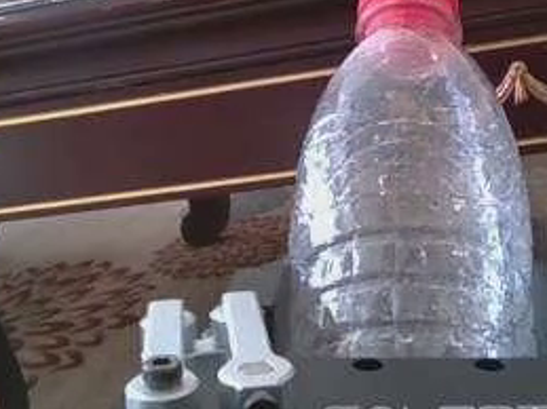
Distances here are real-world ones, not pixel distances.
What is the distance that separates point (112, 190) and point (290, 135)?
195 mm

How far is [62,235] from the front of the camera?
1891mm

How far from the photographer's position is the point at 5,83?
82.9 cm

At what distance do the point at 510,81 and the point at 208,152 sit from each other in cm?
29.4

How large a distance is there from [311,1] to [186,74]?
14.4 cm

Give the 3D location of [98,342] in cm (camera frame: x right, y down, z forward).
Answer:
(-25.8, 20.2, 131.0)

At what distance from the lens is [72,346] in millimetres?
1323

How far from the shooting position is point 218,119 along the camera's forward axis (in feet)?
2.593

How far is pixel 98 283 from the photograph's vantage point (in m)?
1.564

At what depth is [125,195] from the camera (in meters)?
0.838

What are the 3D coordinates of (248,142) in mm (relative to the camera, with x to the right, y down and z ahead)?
(-23, -60, 792)

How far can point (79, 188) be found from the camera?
2.817 feet

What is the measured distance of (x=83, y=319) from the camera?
4.641ft

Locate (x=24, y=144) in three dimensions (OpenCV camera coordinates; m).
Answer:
(-0.246, -0.062, 0.855)

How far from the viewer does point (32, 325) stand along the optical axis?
4.708 ft
